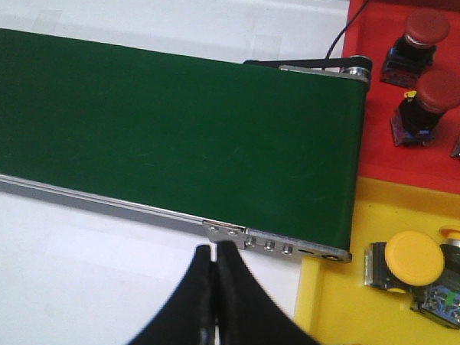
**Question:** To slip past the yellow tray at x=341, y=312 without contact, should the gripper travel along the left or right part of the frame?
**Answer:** left

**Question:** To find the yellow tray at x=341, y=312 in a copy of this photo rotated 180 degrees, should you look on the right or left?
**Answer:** left

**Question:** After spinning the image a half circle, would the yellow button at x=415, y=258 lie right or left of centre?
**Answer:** left

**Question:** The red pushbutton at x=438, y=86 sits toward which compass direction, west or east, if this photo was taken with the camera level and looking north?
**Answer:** east

